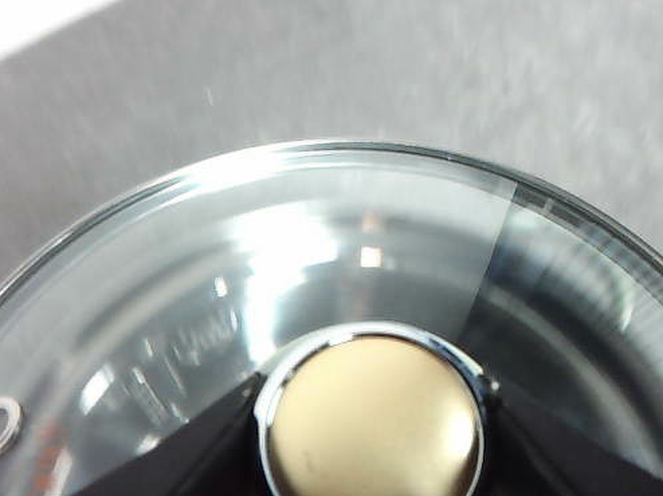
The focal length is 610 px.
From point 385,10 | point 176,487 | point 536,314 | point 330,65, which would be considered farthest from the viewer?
point 385,10

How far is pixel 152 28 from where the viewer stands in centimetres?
50.5

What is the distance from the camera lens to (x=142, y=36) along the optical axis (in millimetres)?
499

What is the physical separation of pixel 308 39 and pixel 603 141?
9.71 inches

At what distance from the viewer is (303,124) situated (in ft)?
1.495

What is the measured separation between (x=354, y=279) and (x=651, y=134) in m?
0.354

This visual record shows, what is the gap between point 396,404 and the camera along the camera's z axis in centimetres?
10.2

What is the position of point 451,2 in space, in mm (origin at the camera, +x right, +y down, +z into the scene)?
(105, -216, 537)

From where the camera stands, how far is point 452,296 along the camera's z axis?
210mm

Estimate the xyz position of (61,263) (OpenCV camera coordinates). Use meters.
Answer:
(-0.083, 0.005, 0.194)

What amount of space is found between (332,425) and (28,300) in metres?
0.125

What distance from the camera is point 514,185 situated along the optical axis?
20.8cm

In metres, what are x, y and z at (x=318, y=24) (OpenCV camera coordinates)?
(-0.010, -0.185, 0.515)

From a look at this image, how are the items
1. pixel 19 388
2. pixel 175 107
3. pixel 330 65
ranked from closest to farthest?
pixel 19 388 < pixel 175 107 < pixel 330 65

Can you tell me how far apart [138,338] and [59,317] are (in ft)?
0.077

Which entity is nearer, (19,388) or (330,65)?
(19,388)

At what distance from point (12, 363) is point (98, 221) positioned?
4.9cm

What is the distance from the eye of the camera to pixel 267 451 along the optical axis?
101mm

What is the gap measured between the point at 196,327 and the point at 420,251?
0.265 ft

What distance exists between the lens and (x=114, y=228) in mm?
202

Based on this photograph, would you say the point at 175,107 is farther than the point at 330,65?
No

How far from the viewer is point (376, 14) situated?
52.6 cm

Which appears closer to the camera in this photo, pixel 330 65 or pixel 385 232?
pixel 385 232
